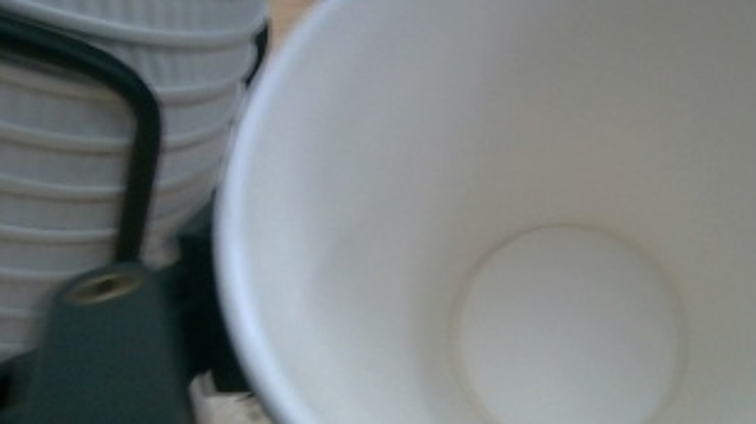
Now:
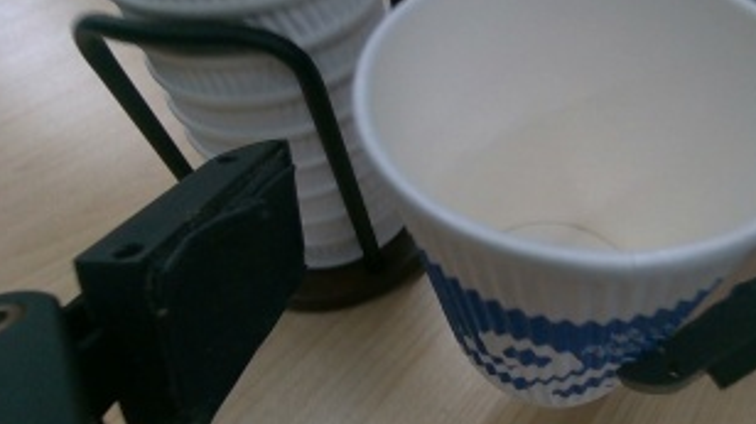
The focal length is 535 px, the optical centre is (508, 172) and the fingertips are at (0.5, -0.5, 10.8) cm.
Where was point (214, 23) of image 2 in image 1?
[52, 32]
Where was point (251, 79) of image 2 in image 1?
[68, 113]
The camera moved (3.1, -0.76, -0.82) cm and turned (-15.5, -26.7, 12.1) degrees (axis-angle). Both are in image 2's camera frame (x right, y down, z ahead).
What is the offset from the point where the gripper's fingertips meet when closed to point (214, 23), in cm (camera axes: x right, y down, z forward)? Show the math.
In image 1: (52, 32)
Lens distortion: small
With the camera's turn undone = (52, 32) rotated by (15.5, 26.7, -12.1) degrees = (330, -20)
Disparity in x = 330 − 214 = 116 px
Pixels from centre = 330 − 508 = -178 px
Depth = (focal length × move right − pixels from centre × move ahead) / disparity = (535 × 3.1 − (-178) × (-0.82)) / 116 = (1658.5 − 145.96) / 116 = 1512.54 / 116 = 13.0 cm
Right of the camera = (x − centre x) × depth / focal length = (214 − 508) × 13.0 / 535 = -7.1 cm
Down from the camera = (y − centre y) × depth / focal length = (23 − 172) × 13.0 / 535 = -3.6 cm
From the fingertips = (right, down, depth) − fingertips = (-7.1, -3.6, 13.0) − (0.5, -0.5, 10.8) = (-7.6, -3.1, 2.2) cm
If I closed now, would that point be between the fingertips? no
